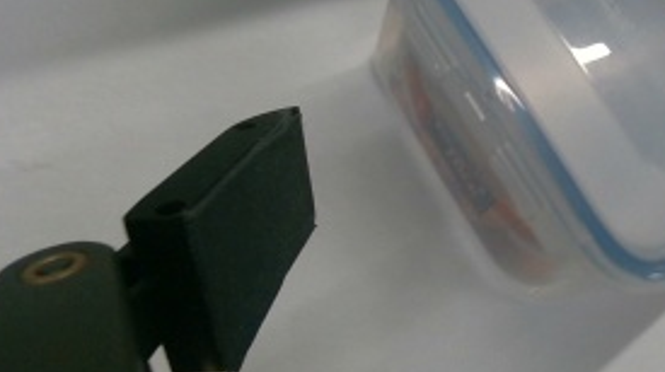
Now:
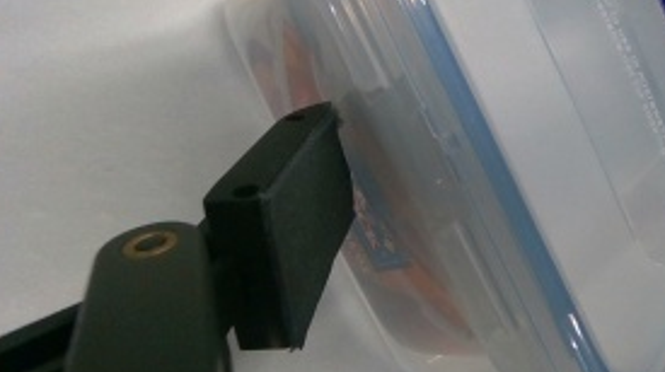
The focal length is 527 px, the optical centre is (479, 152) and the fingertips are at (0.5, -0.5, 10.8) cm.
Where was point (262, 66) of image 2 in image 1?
[398, 90]
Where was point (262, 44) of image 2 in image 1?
[395, 75]
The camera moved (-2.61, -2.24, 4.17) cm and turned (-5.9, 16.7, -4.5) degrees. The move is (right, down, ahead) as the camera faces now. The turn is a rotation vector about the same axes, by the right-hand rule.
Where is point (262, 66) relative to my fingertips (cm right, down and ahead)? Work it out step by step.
Match in image 1: (398, 90)
Lens distortion: small
Without the rotation = (398, 90) rotated by (5.9, -16.7, 4.5) degrees = (233, 12)
Shift in y = 12 - 66 = -54 px
Pixels from centre = 12 - 152 = -140 px
Depth = (focal length × move down - pixels from centre × move ahead) / shift = (527 × (-2.24) - (-140) × 4.17) / (-54) = (-1180.48 - (-583.8)) / (-54) = -596.68 / (-54) = 11.0 cm
Right of the camera = (x - centre x) × depth / focal length = (262 - 479) × 11.0 / 527 = -4.5 cm
Down from the camera = (y - centre y) × depth / focal length = (66 - 152) × 11.0 / 527 = -1.8 cm
Offset = (right, down, depth) - fingertips = (-4.5, -1.8, 11.0) - (0.5, -0.5, 10.8) = (-5.0, -1.3, 0.2) cm
Would closing now pinch that exact spot? no
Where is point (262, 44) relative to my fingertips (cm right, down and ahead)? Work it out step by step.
Match in image 1: (395, 75)
Lens distortion: small
Without the rotation = (395, 75) rotated by (5.9, -16.7, 4.5) degrees = (230, -6)
Shift in y = -6 - 44 = -50 px
Pixels from centre = -6 - 152 = -158 px
Depth = (focal length × move down - pixels from centre × move ahead) / shift = (527 × (-2.24) - (-158) × 4.17) / (-50) = (-1180.48 - (-658.86)) / (-50) = -521.62 / (-50) = 10.4 cm
Right of the camera = (x - centre x) × depth / focal length = (262 - 479) × 10.4 / 527 = -4.3 cm
Down from the camera = (y - centre y) × depth / focal length = (44 - 152) × 10.4 / 527 = -2.1 cm
Offset = (right, down, depth) - fingertips = (-4.3, -2.1, 10.4) - (0.5, -0.5, 10.8) = (-4.8, -1.6, -0.4) cm
Would closing now pinch that exact spot? maybe
